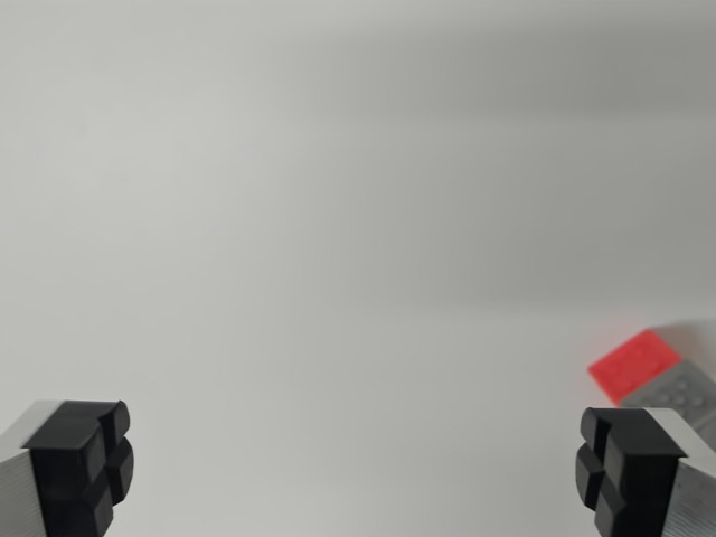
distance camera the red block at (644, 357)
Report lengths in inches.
I'd estimate 16.0 in.
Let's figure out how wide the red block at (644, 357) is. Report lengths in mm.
About 54 mm, judging by the image.
